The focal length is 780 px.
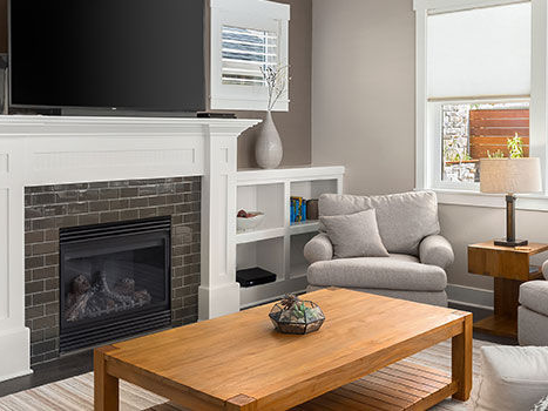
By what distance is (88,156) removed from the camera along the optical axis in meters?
4.35

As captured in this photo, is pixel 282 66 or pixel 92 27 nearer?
pixel 92 27

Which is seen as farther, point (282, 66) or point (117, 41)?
point (282, 66)

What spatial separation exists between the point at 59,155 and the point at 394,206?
2454 millimetres

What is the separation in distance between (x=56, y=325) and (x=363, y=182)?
2.87m

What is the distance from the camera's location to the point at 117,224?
4.61 m

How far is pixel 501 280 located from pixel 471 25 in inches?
74.0

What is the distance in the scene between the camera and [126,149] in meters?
4.53

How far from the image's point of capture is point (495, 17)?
5.45 m

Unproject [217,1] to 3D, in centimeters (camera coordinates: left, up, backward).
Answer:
(41, 147, -560)

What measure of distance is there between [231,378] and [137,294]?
88.3 inches

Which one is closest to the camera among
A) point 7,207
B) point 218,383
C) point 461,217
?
point 218,383

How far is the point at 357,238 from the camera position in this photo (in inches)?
209

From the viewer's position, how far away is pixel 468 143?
575cm

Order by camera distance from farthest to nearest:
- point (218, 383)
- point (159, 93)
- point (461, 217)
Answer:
point (461, 217) > point (159, 93) > point (218, 383)

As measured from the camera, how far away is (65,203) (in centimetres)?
428

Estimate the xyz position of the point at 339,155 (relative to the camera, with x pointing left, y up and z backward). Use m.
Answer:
(-0.54, 0.41, -6.40)

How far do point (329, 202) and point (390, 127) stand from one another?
897 millimetres

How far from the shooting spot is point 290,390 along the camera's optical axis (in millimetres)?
2637

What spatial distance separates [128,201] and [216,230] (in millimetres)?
721

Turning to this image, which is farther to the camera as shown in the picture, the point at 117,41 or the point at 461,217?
the point at 461,217

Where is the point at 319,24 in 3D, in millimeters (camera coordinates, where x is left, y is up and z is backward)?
(-380, 1505, -6433)

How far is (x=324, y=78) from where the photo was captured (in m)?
6.43
